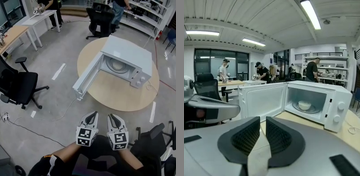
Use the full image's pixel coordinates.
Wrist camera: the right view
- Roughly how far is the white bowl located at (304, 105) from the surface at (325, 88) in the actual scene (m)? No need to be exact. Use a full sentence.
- Measured point to point, the white bowl located at (304, 105) and the surface at (325, 88) are 0.2m apart.
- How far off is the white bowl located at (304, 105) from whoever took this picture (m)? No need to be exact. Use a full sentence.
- The camera is separated from the white bowl located at (304, 105) by 0.5m.
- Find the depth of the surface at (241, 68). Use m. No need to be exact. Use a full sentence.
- Along the camera's viewing axis, the surface at (241, 68) is 4.3m out.
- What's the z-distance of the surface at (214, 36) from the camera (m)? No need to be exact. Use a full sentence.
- The depth of the surface at (214, 36) is 2.0m.
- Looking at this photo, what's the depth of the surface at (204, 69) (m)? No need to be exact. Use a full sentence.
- The surface at (204, 69) is at a depth of 2.7m.
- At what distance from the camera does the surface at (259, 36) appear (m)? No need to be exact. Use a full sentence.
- In camera coordinates, the surface at (259, 36) has a depth of 2.5m.
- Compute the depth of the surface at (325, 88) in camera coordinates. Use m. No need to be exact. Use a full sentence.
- Looking through the camera, the surface at (325, 88) is about 0.4m away.
